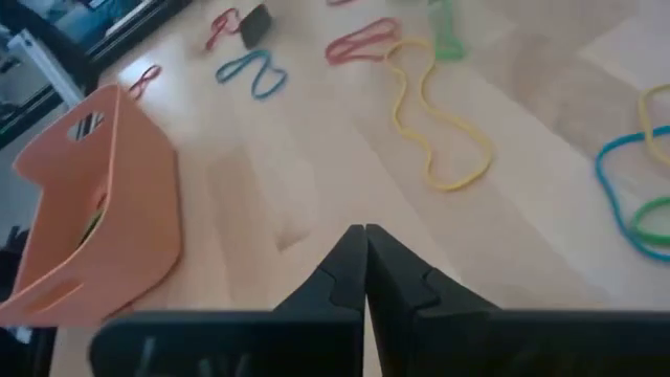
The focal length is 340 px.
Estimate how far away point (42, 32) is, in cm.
53.7
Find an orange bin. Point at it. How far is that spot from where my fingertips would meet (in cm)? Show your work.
Where the fingertips would meet: at (366, 247), depth ≈ 10.9 cm
Orange bin: at (101, 158), depth ≈ 37.5 cm
Ahead = object depth − fingertip depth = 37.5 − 10.9 = 26.6 cm
Right of the fingertips ≈ -26.7 cm
Down from the fingertips ≈ -5.3 cm
Distance = √(ahead² + right² + down²) = √(26.6² + (-26.7)² + (-5.3)²) = 38.1 cm
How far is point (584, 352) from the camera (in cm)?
3.5
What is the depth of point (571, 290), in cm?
15.6
